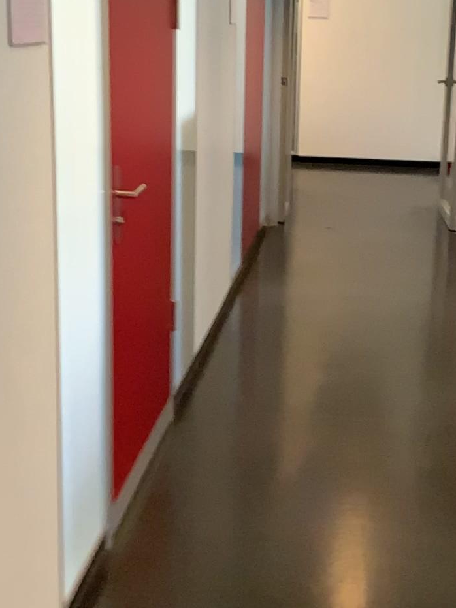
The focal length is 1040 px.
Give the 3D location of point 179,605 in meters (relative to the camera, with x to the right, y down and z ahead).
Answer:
(-0.13, 0.81, 2.89)

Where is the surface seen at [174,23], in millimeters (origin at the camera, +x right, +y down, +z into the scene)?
(-192, -1001, 3690)

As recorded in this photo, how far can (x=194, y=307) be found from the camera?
4.40 metres

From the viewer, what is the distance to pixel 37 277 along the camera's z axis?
230 cm

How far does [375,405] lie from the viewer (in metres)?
4.31

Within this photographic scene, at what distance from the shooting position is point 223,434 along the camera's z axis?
158 inches

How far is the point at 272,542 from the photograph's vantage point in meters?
3.22

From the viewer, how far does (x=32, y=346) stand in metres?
2.30

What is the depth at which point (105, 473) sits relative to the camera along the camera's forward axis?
118 inches

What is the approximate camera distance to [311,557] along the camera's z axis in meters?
3.13

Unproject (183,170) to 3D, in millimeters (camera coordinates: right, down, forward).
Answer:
(-166, -508, 3957)

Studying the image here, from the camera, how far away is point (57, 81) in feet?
8.24
